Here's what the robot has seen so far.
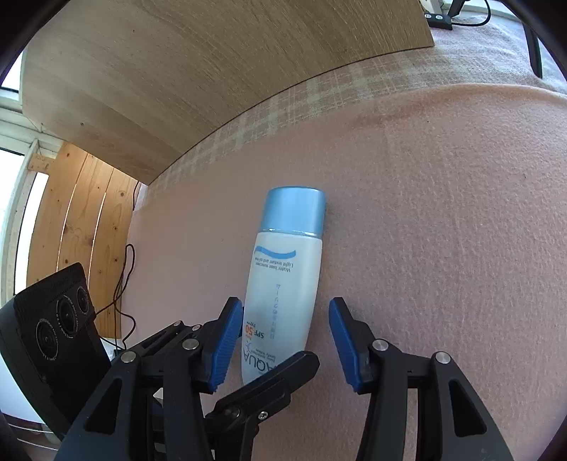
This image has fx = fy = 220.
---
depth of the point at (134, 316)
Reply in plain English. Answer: The distance between the camera and the point at (134, 316) comes out to 33.4 cm.
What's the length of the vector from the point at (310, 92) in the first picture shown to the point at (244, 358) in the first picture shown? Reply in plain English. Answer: The straight-line distance between the point at (310, 92) in the first picture shown and the point at (244, 358) in the first picture shown is 23.5 cm.
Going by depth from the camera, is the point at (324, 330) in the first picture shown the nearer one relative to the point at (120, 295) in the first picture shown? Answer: yep
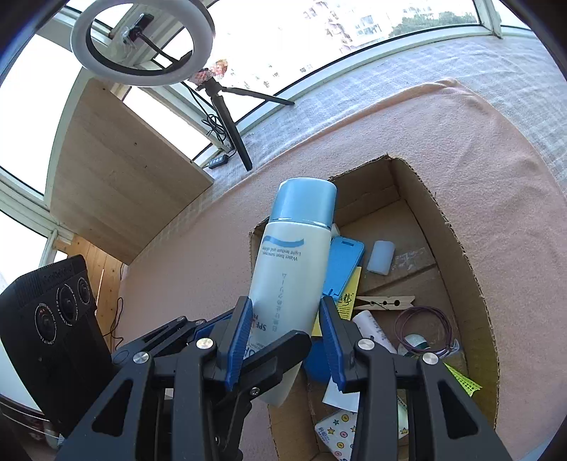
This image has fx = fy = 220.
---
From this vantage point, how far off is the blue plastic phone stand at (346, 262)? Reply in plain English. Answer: The blue plastic phone stand at (346, 262) sits 20.1 cm from the camera.
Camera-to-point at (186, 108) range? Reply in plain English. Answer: The depth of the point at (186, 108) is 37.7 cm.
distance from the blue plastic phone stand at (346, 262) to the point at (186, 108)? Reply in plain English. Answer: The real-world distance between the blue plastic phone stand at (346, 262) and the point at (186, 108) is approximately 45.4 cm.
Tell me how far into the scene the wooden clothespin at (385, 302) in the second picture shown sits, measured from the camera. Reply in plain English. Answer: The wooden clothespin at (385, 302) in the second picture shown appears at a camera distance of 17.7 cm.
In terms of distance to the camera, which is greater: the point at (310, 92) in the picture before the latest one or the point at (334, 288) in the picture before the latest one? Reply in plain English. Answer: Of the point at (310, 92) in the picture before the latest one and the point at (334, 288) in the picture before the latest one, the one with the larger depth is the point at (310, 92) in the picture before the latest one.
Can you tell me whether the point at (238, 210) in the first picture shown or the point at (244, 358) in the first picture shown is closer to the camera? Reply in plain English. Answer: Of the point at (238, 210) in the first picture shown and the point at (244, 358) in the first picture shown, the shallower in depth is the point at (244, 358) in the first picture shown.
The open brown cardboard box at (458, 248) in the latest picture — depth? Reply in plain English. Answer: Seen from the camera, the open brown cardboard box at (458, 248) in the latest picture lies at a depth of 11.3 cm.
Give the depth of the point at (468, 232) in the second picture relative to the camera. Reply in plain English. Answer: The point at (468, 232) in the second picture has a depth from the camera of 15.5 cm.
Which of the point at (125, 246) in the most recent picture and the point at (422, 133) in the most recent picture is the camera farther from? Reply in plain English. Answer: As for the point at (125, 246) in the most recent picture and the point at (422, 133) in the most recent picture, the farther away is the point at (125, 246) in the most recent picture.
